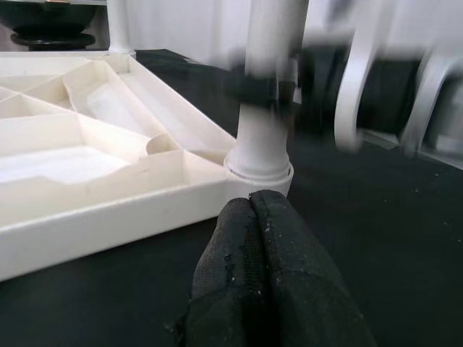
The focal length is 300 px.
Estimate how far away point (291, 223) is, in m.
0.073
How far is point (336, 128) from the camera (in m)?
0.163
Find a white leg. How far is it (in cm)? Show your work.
Location: (118, 21)
Endpoints: (109, 27), (127, 26)
Apparent span = sqrt((127 - 109)^2 + (27 - 26)^2) = 18 px
Real span ≈ 3.1 cm
Distance = focal length * real span / apparent span = 300 * 3.1 / 18 = 51.7 cm
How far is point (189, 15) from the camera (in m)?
0.824
